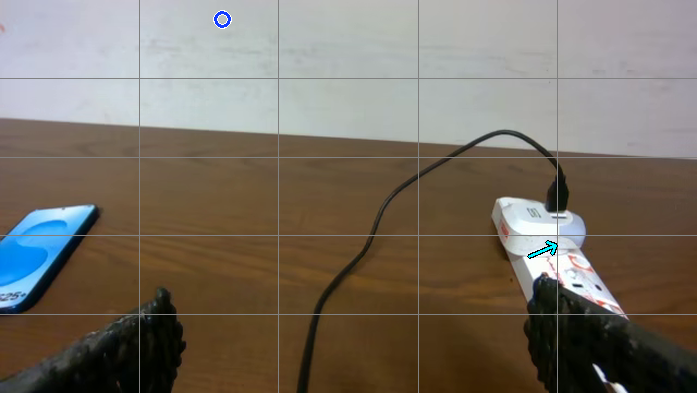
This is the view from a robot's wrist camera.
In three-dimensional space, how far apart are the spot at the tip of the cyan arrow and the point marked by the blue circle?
~21.9 in.
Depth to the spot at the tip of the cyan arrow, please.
~12.5 in.
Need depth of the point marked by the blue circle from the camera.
~21.9 in.
